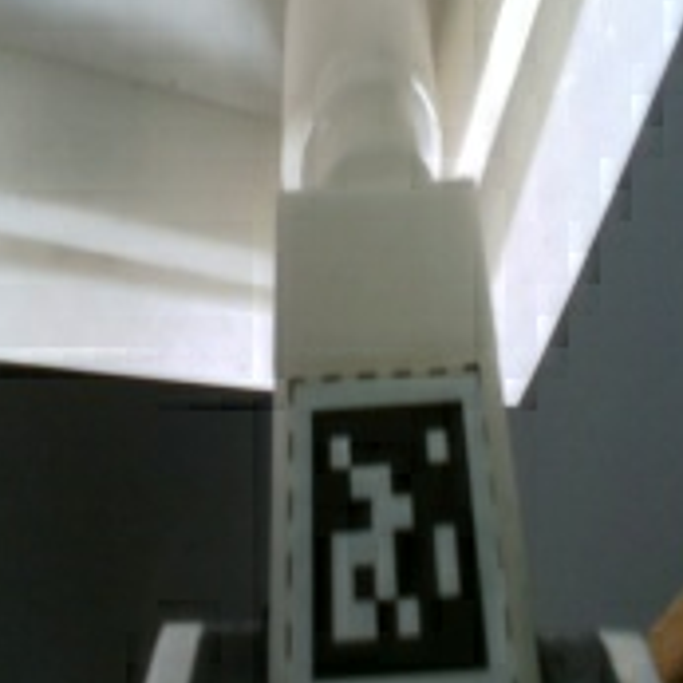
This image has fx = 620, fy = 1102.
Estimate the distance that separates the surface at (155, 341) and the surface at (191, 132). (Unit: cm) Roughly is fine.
~3 cm
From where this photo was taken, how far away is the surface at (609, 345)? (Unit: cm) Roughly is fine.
~21 cm
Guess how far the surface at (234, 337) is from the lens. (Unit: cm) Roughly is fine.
~15 cm
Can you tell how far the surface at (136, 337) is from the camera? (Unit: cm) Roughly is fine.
~15 cm
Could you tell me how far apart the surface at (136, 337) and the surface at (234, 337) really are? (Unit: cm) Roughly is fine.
~2 cm
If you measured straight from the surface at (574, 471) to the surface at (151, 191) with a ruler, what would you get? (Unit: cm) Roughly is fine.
~18 cm
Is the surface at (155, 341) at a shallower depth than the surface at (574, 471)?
yep
